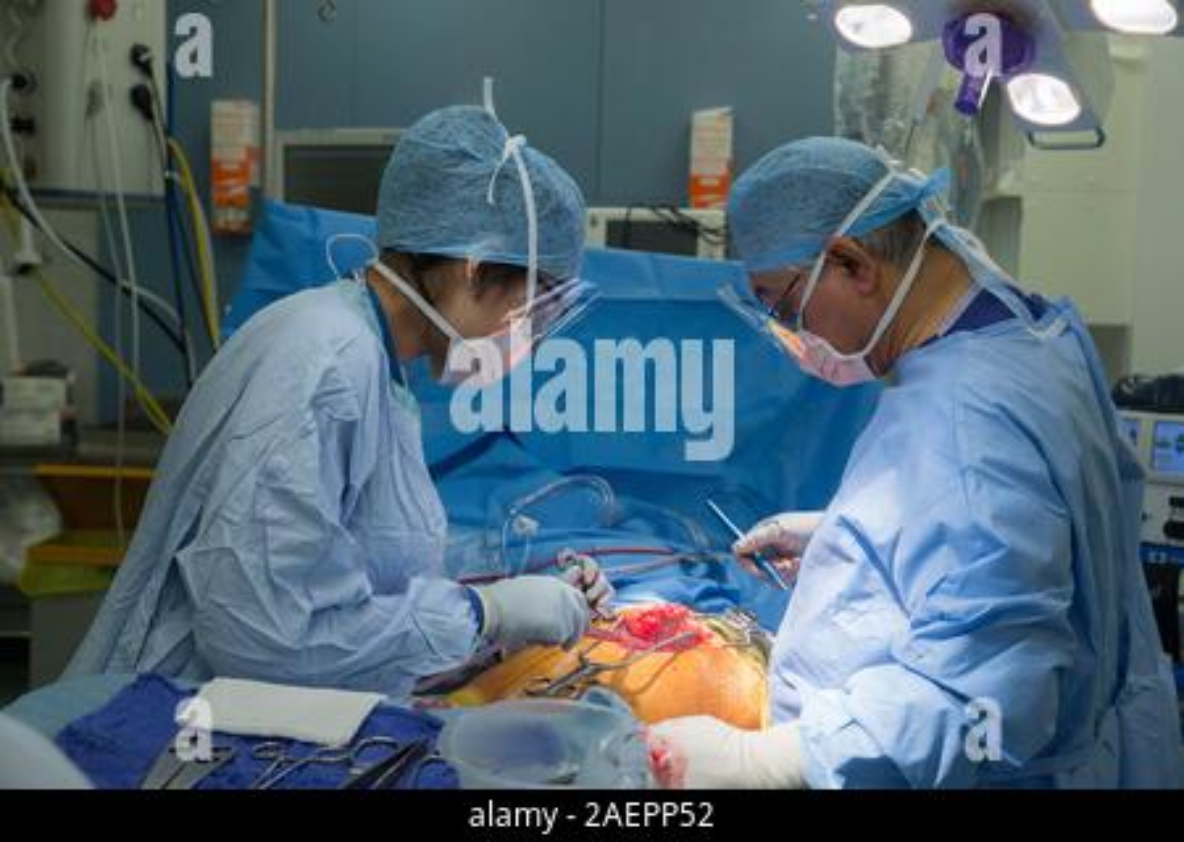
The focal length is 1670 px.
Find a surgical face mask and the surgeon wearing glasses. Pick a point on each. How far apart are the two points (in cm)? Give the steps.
Surgical face mask: at (819, 346), depth ≈ 205.7 cm
Surgeon wearing glasses: at (345, 451), depth ≈ 196.6 cm
Difference in the image plane ≈ 58.3 cm
Depth difference = 205.7 − 196.6 = 9.1 cm
Total distance = √(difference in the image plane² + depth difference²) = √(58.3² + 9.1²) = 59.0 cm
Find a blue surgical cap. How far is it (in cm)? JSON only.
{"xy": [816, 201], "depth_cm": 196.3}
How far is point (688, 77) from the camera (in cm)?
228.8
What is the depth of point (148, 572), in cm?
201.6
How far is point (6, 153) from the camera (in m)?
2.135
